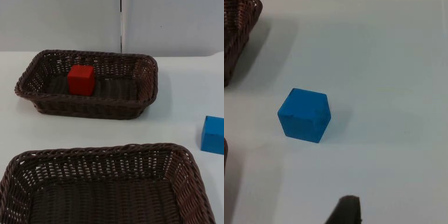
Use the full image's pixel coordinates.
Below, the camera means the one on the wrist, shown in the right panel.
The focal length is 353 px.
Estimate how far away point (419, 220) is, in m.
0.403
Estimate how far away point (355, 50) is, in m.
0.606
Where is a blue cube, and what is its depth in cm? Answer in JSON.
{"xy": [305, 115], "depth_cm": 44.9}
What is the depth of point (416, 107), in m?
0.515
